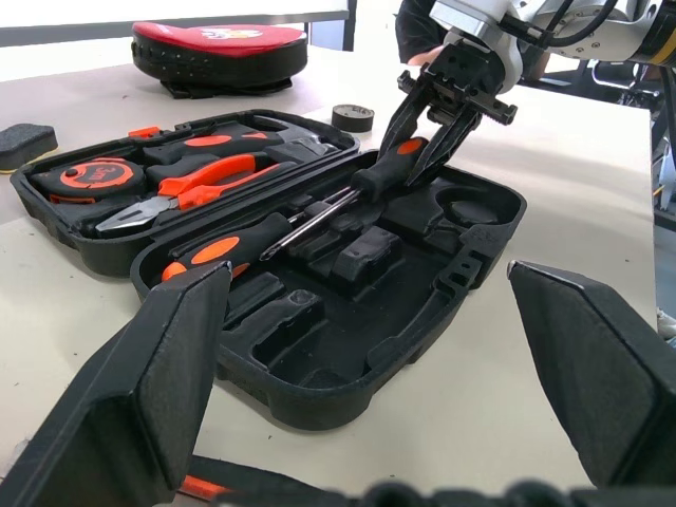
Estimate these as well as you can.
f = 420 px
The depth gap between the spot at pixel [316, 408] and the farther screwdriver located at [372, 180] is 12.5 centimetres.
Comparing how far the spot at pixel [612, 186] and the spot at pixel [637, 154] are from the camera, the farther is the spot at pixel [637, 154].
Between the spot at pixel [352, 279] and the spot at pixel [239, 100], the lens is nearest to the spot at pixel [352, 279].
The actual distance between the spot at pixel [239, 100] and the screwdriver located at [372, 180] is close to 34.0 centimetres.
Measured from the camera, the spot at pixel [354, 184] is 28.3 centimetres away.
